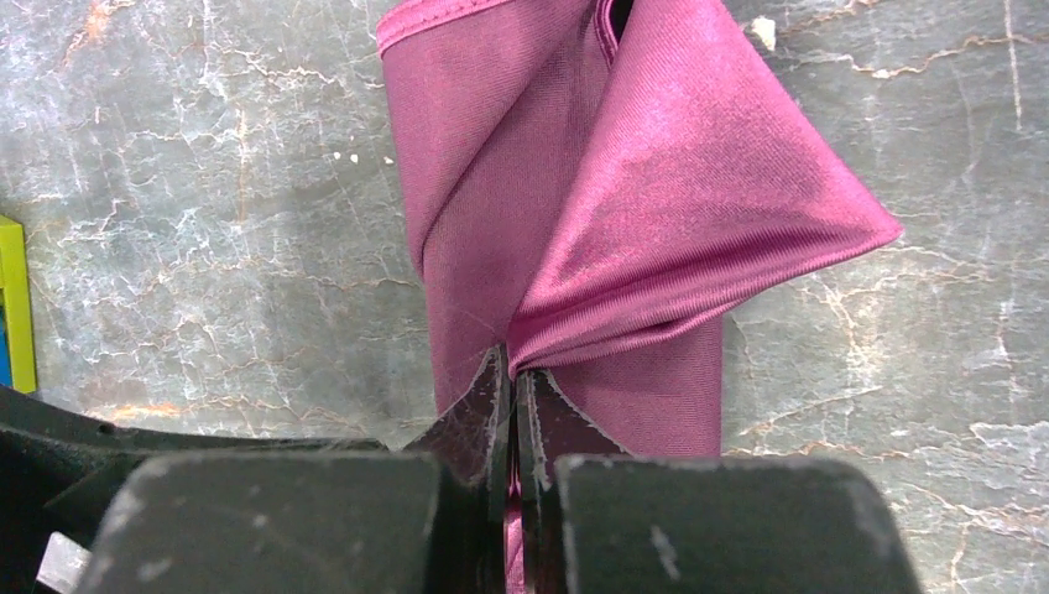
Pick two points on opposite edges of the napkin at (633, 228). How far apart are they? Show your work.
True span: about 12.5 cm
Edge pixels: (407, 228), (901, 228)
Span in pixels = 901 - 407 = 494 px
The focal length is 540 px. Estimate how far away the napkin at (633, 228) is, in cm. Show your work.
Depth = focal length * true span / span in pixels = 540 * 12.5 / 494 = 13.7 cm
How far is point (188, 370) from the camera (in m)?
0.238
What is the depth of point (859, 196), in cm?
11.6
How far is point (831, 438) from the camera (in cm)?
13.7
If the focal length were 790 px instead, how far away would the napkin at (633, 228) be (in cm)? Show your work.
Depth = focal length * true span / span in pixels = 790 * 12.5 / 494 = 20.0 cm
